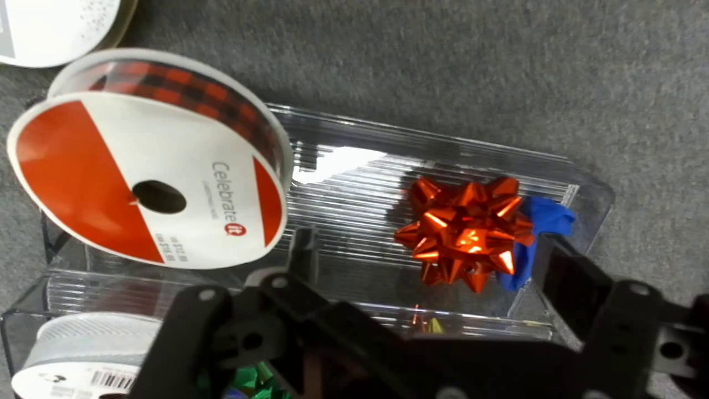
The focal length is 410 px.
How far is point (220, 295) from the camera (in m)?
0.11
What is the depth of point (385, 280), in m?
0.24
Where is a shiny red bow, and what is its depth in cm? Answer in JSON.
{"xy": [467, 232], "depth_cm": 18.8}
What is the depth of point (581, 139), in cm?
21.0
